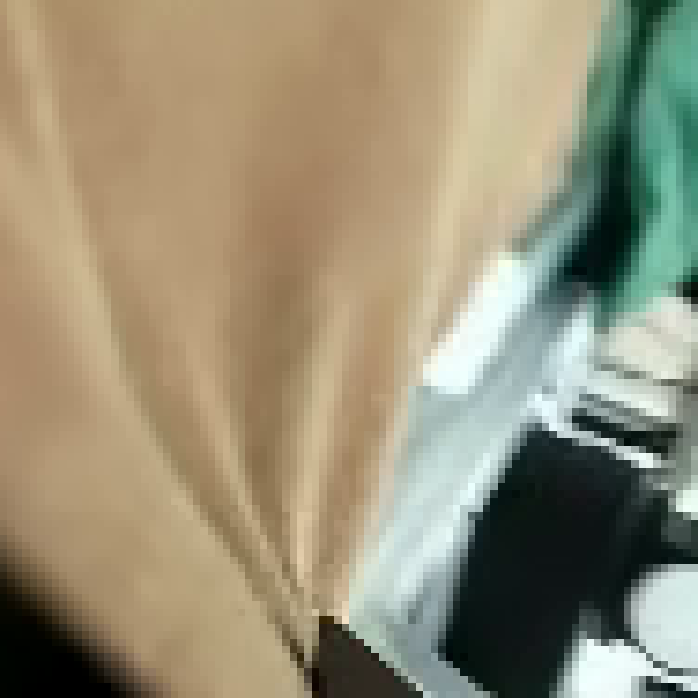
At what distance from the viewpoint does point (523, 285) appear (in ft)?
2.85

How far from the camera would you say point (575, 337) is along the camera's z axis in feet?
3.28

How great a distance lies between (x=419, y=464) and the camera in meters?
0.81

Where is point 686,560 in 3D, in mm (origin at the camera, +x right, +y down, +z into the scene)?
(160, 101, 851)

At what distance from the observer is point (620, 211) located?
986 mm

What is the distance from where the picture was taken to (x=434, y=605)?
868mm

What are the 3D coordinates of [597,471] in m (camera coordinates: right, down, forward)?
(0.121, 0.060, 0.872)

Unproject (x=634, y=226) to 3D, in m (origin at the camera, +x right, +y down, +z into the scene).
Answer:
(0.157, -0.067, 0.987)

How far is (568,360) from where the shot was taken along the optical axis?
0.99 meters

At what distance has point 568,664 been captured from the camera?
879 mm

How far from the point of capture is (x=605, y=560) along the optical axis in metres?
0.85

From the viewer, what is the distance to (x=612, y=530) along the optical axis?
85.0cm
